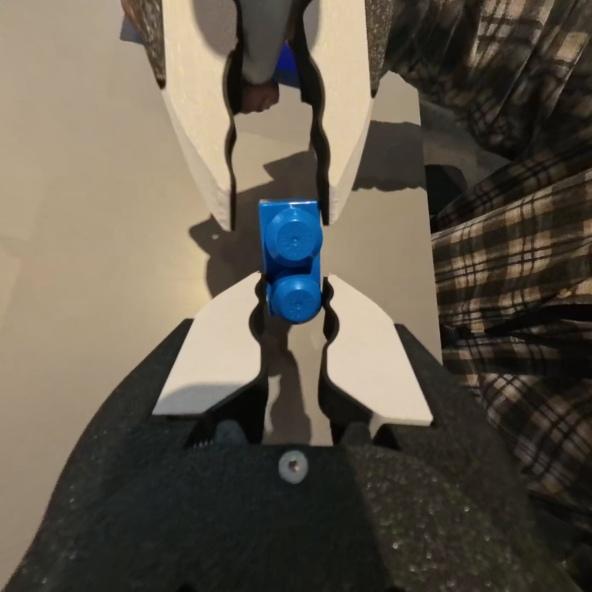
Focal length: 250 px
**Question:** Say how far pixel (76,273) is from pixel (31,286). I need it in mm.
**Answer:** 38 millimeters.

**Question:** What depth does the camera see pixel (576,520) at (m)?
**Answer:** 0.244 meters.

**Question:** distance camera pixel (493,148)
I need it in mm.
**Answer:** 320 millimeters.

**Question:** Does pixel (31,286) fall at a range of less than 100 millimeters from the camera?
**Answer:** No.

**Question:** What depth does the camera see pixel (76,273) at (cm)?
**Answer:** 25.7 centimeters.

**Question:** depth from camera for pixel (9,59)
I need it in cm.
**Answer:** 28.2 centimeters.

